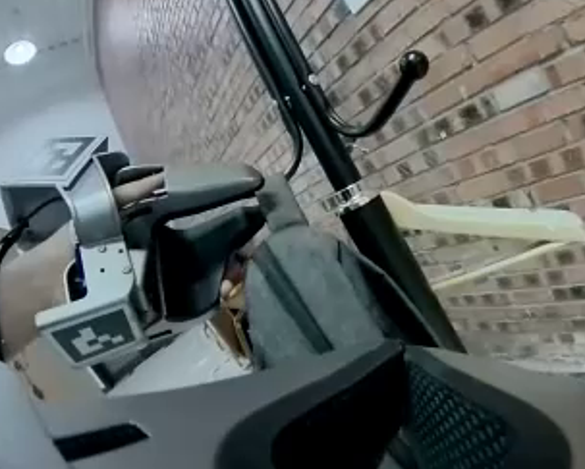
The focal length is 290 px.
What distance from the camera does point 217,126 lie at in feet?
5.33

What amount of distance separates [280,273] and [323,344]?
5.9 cm

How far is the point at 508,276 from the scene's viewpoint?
64.5 centimetres

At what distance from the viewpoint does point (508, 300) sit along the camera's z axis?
681 mm

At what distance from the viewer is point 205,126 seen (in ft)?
5.75

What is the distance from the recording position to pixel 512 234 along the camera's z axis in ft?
0.85

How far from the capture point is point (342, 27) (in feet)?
2.26

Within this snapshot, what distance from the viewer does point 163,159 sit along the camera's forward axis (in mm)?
3054

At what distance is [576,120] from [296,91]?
1.744 feet

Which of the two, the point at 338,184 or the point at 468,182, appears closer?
the point at 338,184

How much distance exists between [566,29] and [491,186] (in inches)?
15.29

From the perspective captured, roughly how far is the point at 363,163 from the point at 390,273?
2.137 ft

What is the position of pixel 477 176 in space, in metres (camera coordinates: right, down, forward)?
(0.433, -0.138, 0.588)

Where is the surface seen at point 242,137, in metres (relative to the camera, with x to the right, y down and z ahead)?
(-0.258, -0.457, 1.446)

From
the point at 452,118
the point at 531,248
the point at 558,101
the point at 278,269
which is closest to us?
the point at 278,269

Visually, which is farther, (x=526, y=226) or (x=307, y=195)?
(x=307, y=195)

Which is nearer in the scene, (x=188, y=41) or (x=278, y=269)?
(x=278, y=269)

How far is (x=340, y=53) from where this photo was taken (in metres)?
0.74

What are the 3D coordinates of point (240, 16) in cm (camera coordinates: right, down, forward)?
(-7.2, -22.4, 27.8)

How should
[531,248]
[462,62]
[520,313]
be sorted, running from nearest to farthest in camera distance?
[531,248] → [462,62] → [520,313]

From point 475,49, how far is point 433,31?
0.361 feet

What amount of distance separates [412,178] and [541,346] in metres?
0.68

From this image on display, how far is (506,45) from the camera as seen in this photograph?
0.39 meters
